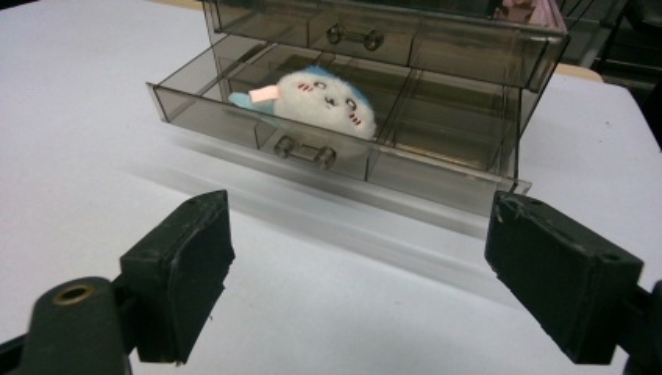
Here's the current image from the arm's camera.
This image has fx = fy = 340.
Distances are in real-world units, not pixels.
<question>Based on this photo, what's the distance between the spot at pixel (x=622, y=136) and the spot at pixel (x=472, y=297)?</question>
<answer>approximately 9.5 inches</answer>
<question>In terms of depth, which comes first from the camera: the spot at pixel (x=58, y=200) or the spot at pixel (x=303, y=352)?</question>
<answer>the spot at pixel (x=303, y=352)</answer>
<question>Find the difference in distance from the camera, the spot at pixel (x=244, y=160) versus the spot at pixel (x=472, y=297).</question>
<answer>approximately 3.1 inches</answer>
<question>Checking: how far is the spot at pixel (x=622, y=136) from my camera right now?</question>
<answer>approximately 11.8 inches</answer>
<question>how far is it the spot at pixel (x=244, y=160) to the spot at pixel (x=364, y=103)</question>
<answer>approximately 4.1 inches</answer>
<question>Find the depth of the spot at pixel (x=364, y=103).</question>
<answer>approximately 8.2 inches</answer>
